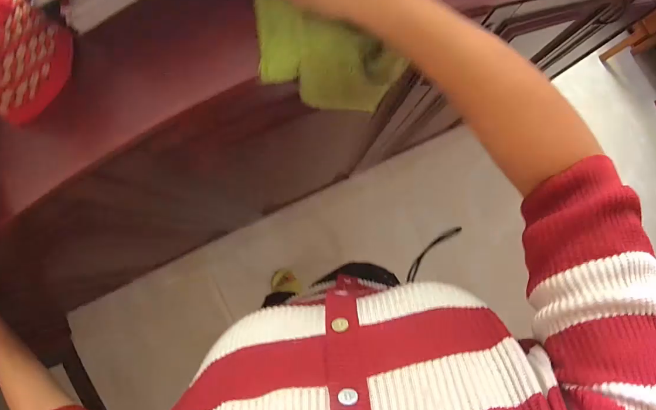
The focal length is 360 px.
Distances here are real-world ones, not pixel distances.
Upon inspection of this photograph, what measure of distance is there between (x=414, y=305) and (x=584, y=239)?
0.463 feet

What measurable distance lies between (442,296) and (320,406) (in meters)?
0.130

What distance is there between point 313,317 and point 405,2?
0.824ft

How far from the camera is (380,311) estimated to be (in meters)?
0.275

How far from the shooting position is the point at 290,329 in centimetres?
27.1

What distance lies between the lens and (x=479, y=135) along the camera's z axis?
0.817ft

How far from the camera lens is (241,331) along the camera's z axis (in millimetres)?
281

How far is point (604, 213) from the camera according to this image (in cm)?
17.9

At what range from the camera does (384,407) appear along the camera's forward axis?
19.8 centimetres

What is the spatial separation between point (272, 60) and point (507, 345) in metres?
0.280

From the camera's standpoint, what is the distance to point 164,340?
49.66 inches

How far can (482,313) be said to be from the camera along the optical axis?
252mm

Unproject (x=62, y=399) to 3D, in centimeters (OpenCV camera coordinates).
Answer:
(-37.2, 27.2, 34.7)

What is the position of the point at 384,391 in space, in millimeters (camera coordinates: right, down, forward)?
(37, 121, 210)

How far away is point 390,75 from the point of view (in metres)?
0.343

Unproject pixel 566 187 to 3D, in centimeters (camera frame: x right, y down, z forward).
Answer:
(16.0, -1.2, 20.4)
